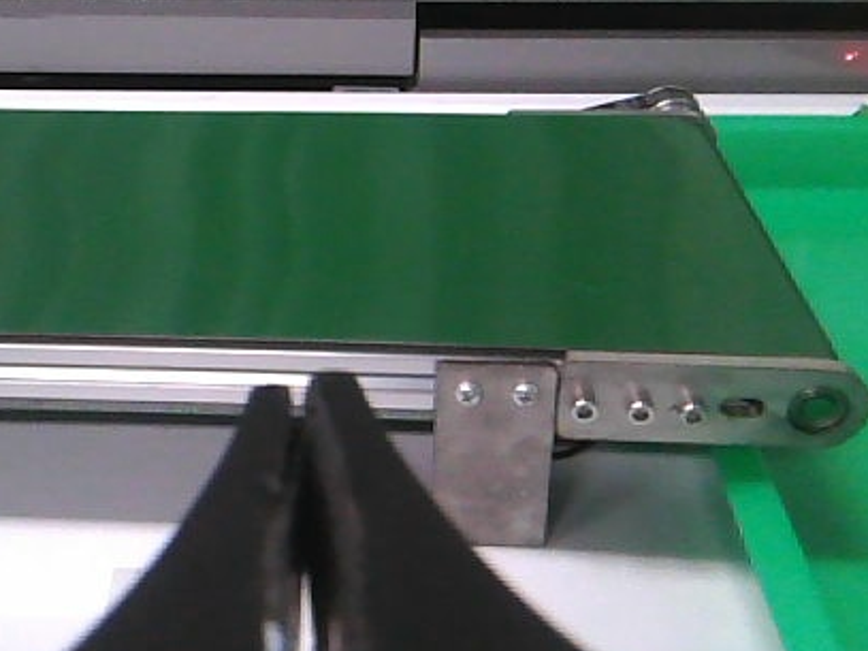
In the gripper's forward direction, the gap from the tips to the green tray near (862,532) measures 6 inches.
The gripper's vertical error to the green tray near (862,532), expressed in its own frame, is 5 inches down.
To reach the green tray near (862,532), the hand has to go right.
